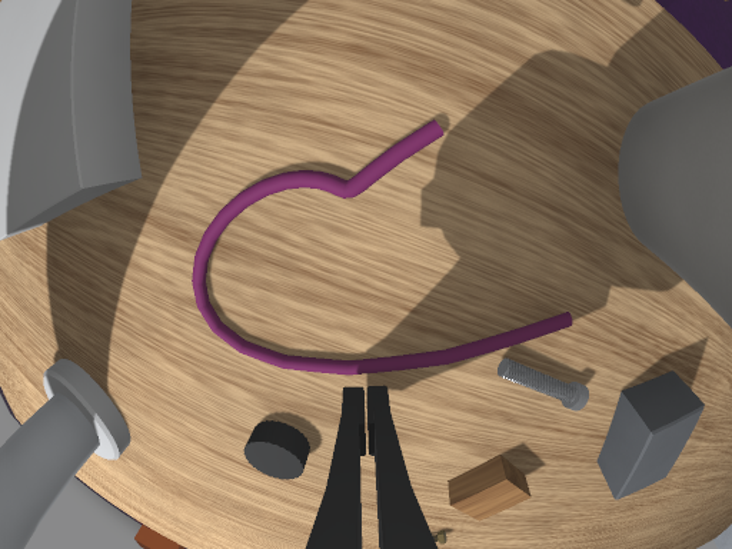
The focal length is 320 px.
Q1. quick check: the cap at x=278, y=449 left or right of the tool tip
A1. left

Q2. Determine the lateral and vertical displacement of the end effector required to align it with the block at x=488, y=488 in the end effector's frame. Measure in centimetres. A rough figure will do. Digits only. Positive means right and up.
A2. (6, -6)

Q3. Robot, how far are your fingertips from the block at x=648, y=433 (centimetres)? A rough figure will do. Digits only.
A3. 13

Q4. How far are you from the bolt at x=545, y=383? Measure from the fingertips. Measure in centimetres. A rough figure will do. Digits only.
A4. 7

Q5. Tell me the gap between the fingertips and pixel x=431, y=208. Measure in centimetres. A rough figure will do. Digits only.
A5. 8

Q6. Say the depth of the cap at x=278, y=449. Measure in centimetres. A rough figure will do. Digits only.
A6. 13

Q7. How much lateral travel brings the tool tip in line with pixel x=35, y=322 (centimetres)? A rough figure will do. Digits only. Count right as positive.
A7. -26

Q8. From the fingertips, how far forward (along the gripper axis) is pixel x=468, y=142 (centimetres)? A rough figure will do. Digits only.
A8. 1

